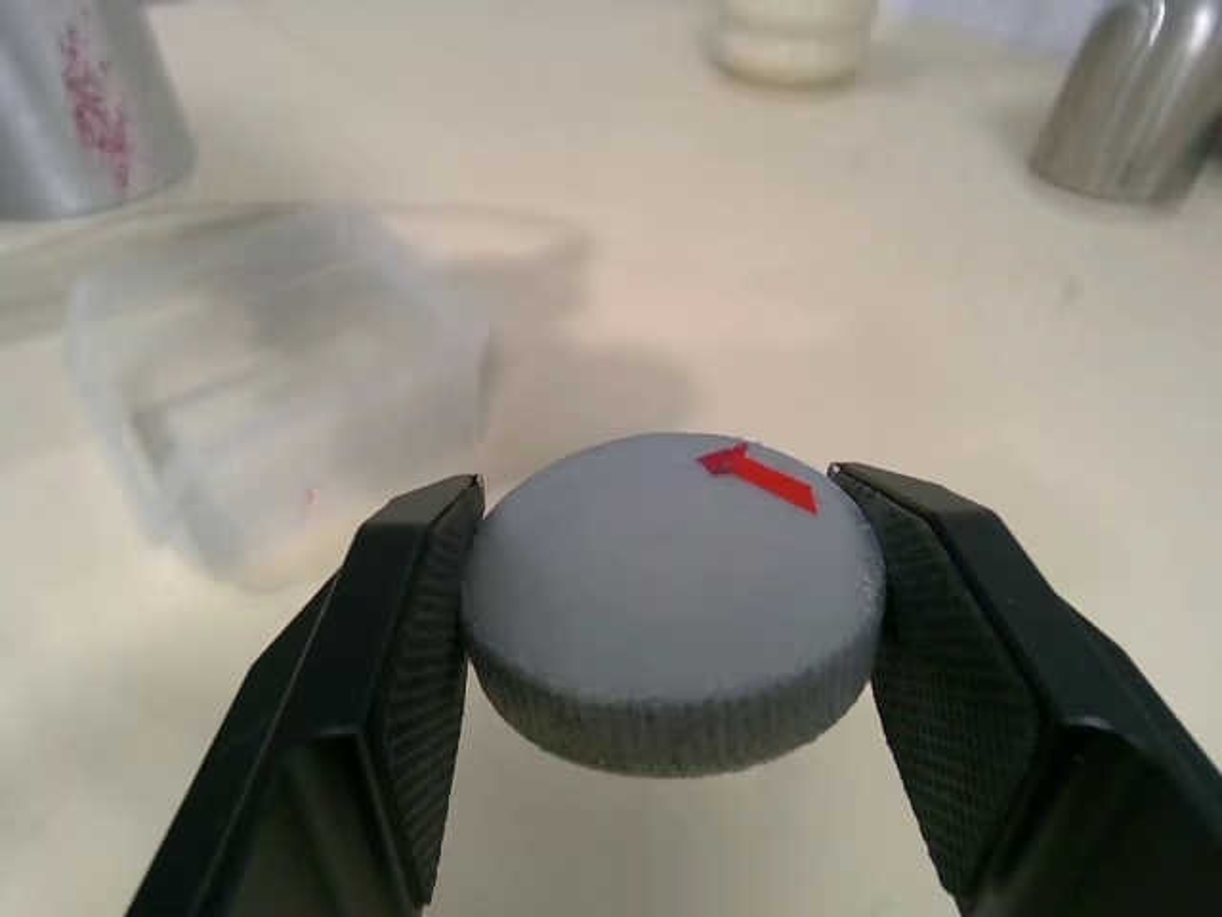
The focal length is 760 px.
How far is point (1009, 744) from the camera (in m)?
0.06
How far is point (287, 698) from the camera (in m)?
0.06
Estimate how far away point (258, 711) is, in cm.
6.2
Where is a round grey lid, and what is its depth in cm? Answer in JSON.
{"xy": [671, 598], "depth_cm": 7.8}
